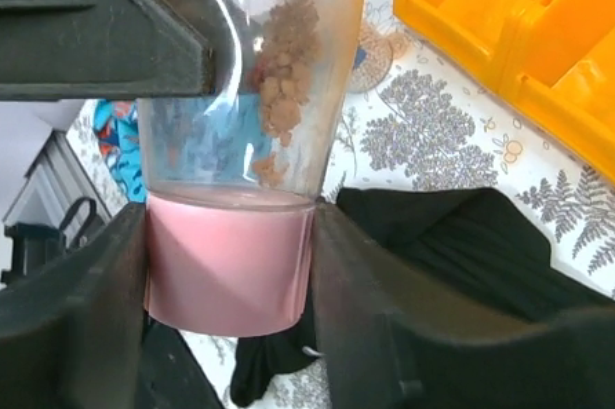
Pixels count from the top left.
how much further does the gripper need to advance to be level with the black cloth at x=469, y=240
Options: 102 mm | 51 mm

102 mm

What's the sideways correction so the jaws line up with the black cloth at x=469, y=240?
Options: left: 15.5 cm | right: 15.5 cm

right: 15.5 cm

